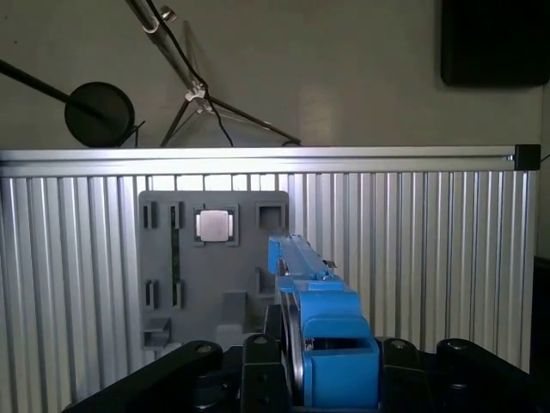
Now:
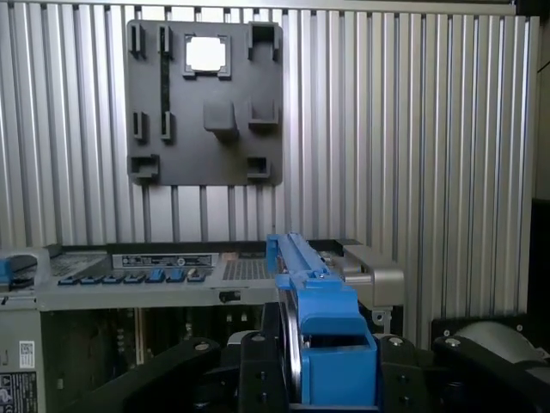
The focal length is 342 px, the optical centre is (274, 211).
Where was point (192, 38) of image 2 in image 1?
[202, 211]
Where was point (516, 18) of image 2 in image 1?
[515, 172]
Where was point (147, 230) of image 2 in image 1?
hidden
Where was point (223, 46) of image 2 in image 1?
[231, 217]
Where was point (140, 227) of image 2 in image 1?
hidden
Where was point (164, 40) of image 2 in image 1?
[175, 216]
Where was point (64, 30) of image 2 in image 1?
[79, 203]
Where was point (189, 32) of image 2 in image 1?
[199, 203]
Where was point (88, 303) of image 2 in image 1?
out of view
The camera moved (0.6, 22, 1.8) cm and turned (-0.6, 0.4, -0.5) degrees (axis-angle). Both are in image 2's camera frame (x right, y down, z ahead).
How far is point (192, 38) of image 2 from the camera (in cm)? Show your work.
In image 1: (202, 211)
Lens distortion: small
Corrected for the turn = (202, 211) rotated by (0.6, -0.4, 0.5) degrees = (200, 207)
Disparity in y = 207 - 38 = 169 px
Pixels from centre = 207 - 211 = -4 px
Depth = (focal length × move down - pixels from centre × move ahead) / disparity = (342 × 22 - (-4) × 1.8) / 169 = (7524 - (-7.2)) / 169 = 7531.2 / 169 = 44.6 cm
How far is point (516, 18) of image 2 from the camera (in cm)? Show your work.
In image 1: (515, 172)
Lens distortion: small
Corrected for the turn = (515, 172) rotated by (0.6, -0.4, 0.5) degrees = (512, 171)
Disparity in y = 171 - 18 = 153 px
Pixels from centre = 171 - 211 = -40 px
Depth = (focal length × move down - pixels from centre × move ahead) / disparity = (342 × 22 - (-40) × 1.8) / 153 = (7524 - (-72)) / 153 = 7596 / 153 = 49.6 cm
